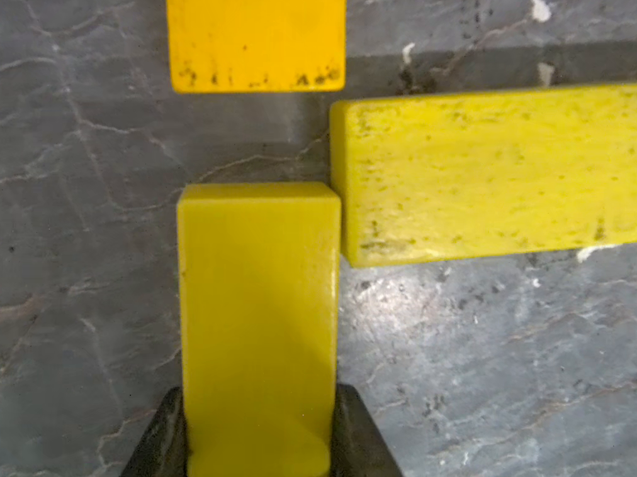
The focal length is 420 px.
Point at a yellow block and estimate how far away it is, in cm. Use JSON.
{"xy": [258, 292], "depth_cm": 7.6}
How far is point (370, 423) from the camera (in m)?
0.080
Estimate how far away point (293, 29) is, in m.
0.069
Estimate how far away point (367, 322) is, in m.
0.096
